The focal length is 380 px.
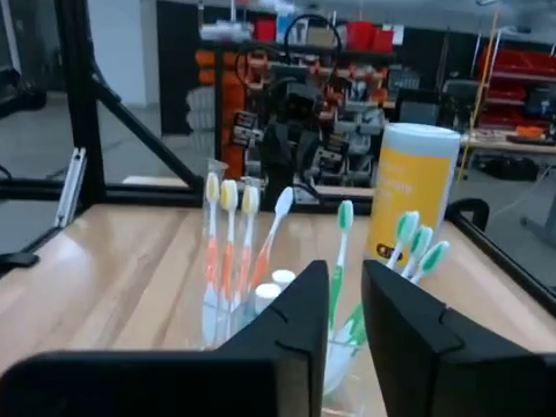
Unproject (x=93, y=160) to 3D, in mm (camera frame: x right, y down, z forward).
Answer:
(-337, -88, 710)

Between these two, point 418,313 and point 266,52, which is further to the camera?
point 266,52

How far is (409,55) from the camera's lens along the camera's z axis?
440.3cm

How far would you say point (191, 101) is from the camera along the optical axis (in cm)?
271.8

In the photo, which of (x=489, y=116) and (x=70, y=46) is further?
(x=489, y=116)

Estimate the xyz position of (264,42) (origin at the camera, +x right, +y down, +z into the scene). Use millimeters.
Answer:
(-78, -1031, 2327)

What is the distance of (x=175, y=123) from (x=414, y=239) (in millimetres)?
4129

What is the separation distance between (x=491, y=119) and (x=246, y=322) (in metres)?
4.561

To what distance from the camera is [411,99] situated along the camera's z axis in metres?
2.158

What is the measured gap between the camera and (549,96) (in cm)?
419.0

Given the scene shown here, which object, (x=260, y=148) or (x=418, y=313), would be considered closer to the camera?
(x=418, y=313)

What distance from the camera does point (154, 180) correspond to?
867mm

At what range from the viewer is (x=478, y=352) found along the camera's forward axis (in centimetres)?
5.4

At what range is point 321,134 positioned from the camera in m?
0.574

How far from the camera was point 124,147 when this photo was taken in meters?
3.856

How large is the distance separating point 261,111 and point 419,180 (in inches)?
10.12

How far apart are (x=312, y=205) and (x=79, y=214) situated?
425 millimetres

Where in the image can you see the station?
[268, 297]
